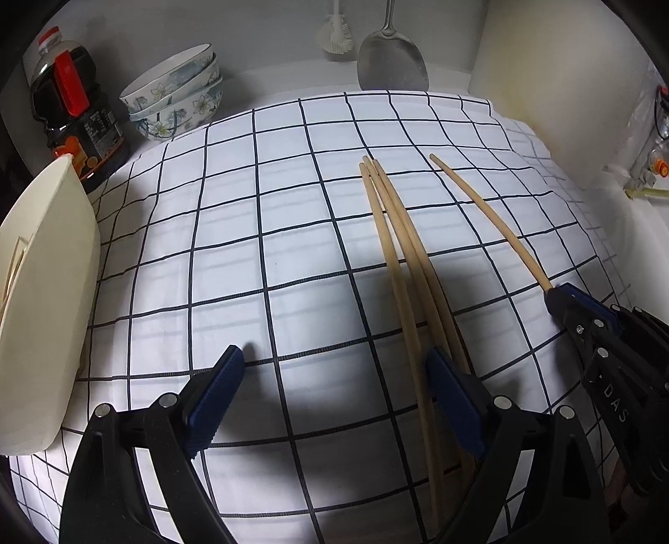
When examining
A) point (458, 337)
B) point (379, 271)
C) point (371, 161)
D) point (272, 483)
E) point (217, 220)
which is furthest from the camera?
point (371, 161)

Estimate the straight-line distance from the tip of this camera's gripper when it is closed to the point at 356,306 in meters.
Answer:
0.024

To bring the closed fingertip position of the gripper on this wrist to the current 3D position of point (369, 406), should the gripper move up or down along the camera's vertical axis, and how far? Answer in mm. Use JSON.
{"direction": "down", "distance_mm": 23}

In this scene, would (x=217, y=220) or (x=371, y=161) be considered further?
(x=371, y=161)

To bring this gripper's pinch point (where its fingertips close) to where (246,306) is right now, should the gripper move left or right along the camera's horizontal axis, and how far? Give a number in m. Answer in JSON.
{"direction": "left", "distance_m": 0.047}

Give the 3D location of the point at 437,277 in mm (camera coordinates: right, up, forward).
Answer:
(59, 1, 139)

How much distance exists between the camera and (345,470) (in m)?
0.092

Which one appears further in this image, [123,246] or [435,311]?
[123,246]

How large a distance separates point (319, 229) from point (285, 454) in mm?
126

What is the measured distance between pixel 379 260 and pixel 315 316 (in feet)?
0.161

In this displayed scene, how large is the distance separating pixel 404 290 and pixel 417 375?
0.046 m

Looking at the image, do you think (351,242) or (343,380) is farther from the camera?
(351,242)

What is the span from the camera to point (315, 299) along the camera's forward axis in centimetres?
13.3

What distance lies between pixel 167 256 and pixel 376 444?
0.547ft

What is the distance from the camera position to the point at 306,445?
98 mm

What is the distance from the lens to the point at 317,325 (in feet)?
0.415

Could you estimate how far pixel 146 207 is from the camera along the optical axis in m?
0.172

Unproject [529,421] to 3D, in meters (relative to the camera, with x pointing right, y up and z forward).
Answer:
(0.062, -0.045, 0.055)

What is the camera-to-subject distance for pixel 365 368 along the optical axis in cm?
11.6

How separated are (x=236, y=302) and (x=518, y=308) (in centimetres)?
16.8

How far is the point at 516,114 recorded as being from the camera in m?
0.254

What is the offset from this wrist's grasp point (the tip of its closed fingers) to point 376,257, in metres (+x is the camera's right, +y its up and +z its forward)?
(0.025, 0.047, 0.015)

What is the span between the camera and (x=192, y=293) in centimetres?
13.5

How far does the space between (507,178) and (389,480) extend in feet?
0.823

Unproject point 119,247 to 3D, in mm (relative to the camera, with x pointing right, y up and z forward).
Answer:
(-174, 27, 152)

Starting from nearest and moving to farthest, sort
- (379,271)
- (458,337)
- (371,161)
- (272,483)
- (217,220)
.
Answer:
(272,483), (458,337), (379,271), (217,220), (371,161)

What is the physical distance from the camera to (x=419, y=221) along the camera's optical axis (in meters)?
0.160
